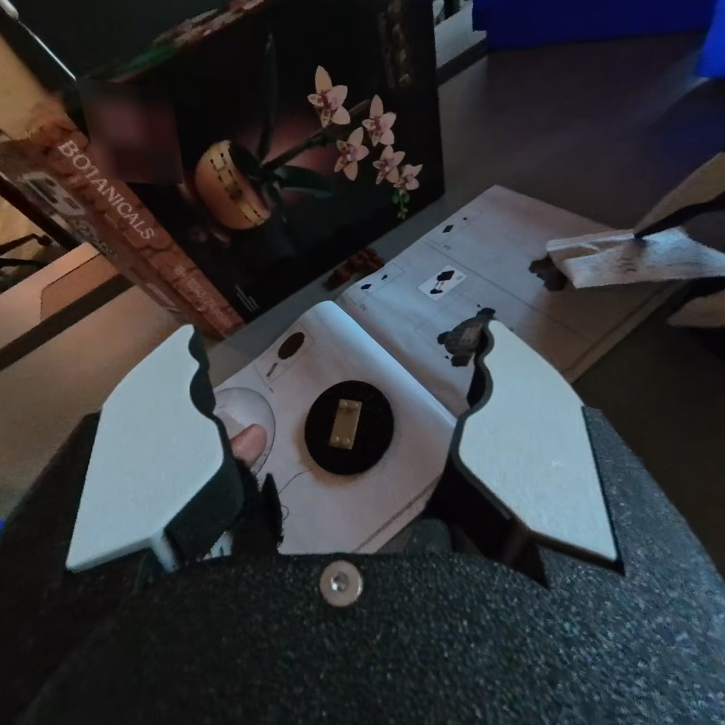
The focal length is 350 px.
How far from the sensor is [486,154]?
0.364 m

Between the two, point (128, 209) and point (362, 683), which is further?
point (128, 209)

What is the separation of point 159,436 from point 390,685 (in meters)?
0.062

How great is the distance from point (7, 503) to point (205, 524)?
0.350m

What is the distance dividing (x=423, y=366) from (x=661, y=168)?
0.861 ft

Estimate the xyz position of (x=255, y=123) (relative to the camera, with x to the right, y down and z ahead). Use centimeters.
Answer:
(-7.0, -15.6, 21.3)

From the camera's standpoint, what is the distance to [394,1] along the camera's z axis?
0.209 meters

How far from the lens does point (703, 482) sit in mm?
184

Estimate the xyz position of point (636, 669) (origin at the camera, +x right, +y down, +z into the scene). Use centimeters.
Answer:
(3.4, 3.9, 5.0)

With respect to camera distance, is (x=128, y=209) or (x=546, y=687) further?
(x=128, y=209)

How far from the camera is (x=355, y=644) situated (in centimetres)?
4.6

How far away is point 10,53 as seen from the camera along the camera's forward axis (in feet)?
0.686

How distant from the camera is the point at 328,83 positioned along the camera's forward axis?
22.0 centimetres

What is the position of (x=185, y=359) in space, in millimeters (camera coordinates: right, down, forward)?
(-52, -1, 99)

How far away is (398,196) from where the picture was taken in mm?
313

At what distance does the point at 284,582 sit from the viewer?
2.02 inches

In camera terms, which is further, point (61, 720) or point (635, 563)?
point (635, 563)

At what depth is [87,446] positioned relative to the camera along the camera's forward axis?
73mm

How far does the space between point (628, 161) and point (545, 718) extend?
0.399 m

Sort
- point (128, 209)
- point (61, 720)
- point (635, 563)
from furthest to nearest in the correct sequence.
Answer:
point (128, 209)
point (635, 563)
point (61, 720)

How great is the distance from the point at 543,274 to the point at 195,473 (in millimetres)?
275

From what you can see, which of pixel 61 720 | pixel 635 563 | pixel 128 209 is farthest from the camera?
pixel 128 209

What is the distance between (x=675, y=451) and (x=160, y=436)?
237 millimetres
